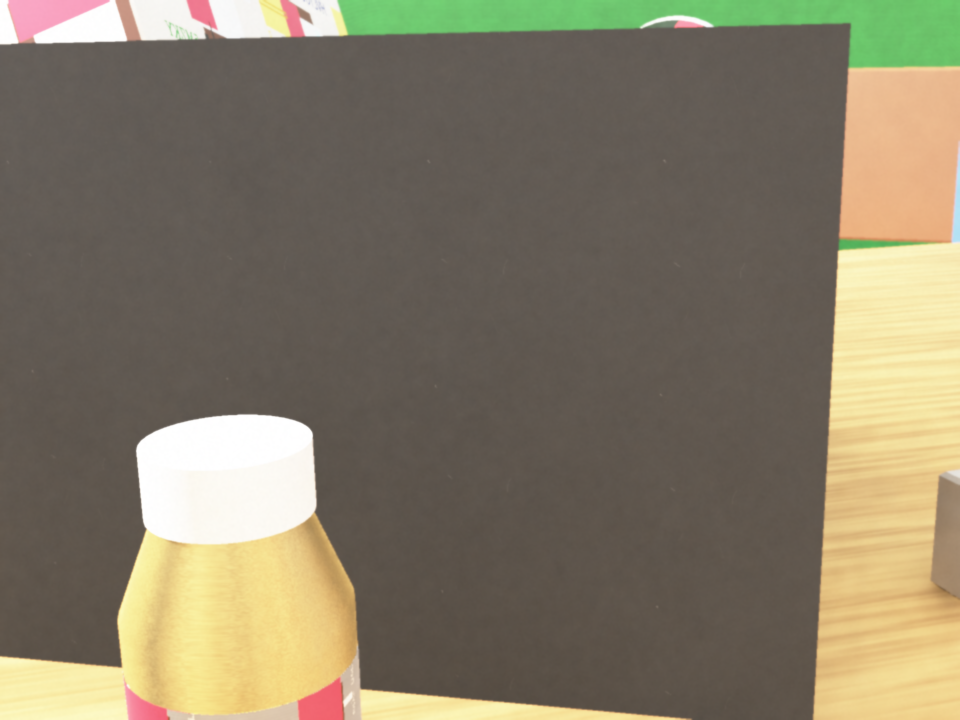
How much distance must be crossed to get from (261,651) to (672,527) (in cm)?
12.7

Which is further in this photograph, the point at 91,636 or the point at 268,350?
the point at 91,636

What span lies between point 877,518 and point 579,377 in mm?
193

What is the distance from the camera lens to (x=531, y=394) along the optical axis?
29.5cm

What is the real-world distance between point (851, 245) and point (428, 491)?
3851mm

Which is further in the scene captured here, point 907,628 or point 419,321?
point 907,628

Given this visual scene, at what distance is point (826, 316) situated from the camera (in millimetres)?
276

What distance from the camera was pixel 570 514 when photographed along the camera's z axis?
301 mm

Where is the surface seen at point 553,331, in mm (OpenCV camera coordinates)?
(18, -7, 290)

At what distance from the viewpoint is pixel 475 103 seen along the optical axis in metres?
0.280

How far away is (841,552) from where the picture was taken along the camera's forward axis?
40.6cm

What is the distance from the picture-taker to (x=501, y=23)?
330.9cm

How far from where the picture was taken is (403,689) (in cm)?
32.3

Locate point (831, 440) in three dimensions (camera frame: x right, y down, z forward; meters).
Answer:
(0.150, 0.034, 0.519)

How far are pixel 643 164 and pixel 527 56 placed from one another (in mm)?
36

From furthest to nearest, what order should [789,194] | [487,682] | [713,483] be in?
[487,682] > [713,483] > [789,194]

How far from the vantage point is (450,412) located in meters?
0.300
